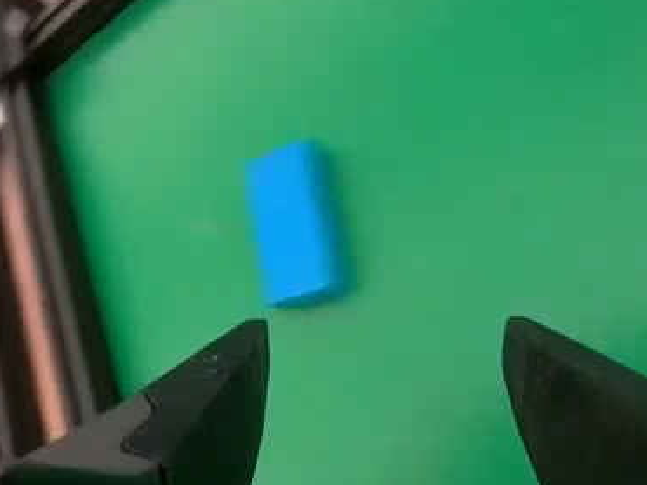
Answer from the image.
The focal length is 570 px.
Q1. Say how far the point at (527, 404) is from the blue block at (293, 221).
A1. 0.136 m

Q2. Say how far the point at (524, 138) is from the point at (613, 312).
A2. 0.067 m

Q3. Say how far the point at (9, 346) is from the point at (350, 108).
A3. 0.201 m

Q4. Say how far the point at (373, 256) is from the point at (51, 75).
A4. 0.232 m

Q5. what is distance of the point at (527, 404) to the camera
A5. 0.093 m

Q6. What depth would a depth sensor at the camera report for the blue block at (293, 221)?
A6. 0.217 m

Q7. From this vantage point, how far off is the point at (9, 346)?
A7. 0.276 m

